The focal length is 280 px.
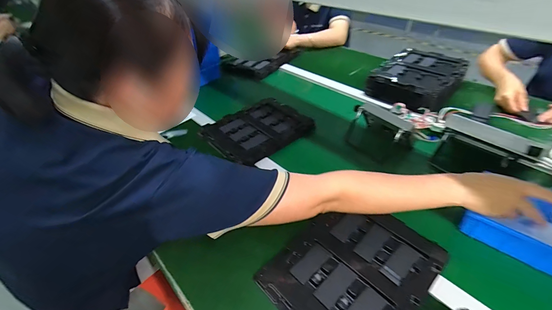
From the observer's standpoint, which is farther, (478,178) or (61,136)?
(478,178)

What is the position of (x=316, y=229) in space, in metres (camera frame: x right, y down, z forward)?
(0.079, 0.147, 0.545)

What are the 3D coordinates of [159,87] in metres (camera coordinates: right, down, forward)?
(-0.175, -0.101, 0.414)

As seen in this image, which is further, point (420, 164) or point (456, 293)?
point (420, 164)

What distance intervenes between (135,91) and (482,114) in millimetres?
880

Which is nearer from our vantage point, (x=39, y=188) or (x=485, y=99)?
(x=39, y=188)

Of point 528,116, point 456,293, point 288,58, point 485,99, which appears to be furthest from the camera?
point 288,58

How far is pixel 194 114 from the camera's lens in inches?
35.60

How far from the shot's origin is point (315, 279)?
0.47m

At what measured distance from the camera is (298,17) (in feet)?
4.61

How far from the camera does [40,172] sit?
0.37m

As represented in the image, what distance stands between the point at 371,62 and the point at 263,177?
0.98 m

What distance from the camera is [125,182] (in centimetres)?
37.9

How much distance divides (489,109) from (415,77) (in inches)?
8.74

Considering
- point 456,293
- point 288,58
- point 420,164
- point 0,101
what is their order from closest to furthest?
point 0,101
point 456,293
point 420,164
point 288,58

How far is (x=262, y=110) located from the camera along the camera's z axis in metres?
0.89

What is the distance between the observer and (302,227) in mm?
552

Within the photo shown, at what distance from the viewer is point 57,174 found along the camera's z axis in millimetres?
377

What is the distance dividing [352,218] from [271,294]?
0.708 feet

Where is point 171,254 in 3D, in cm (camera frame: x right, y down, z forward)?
(-20.4, 19.5, 54.0)

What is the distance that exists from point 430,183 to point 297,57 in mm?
864

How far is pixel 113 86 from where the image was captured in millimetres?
363
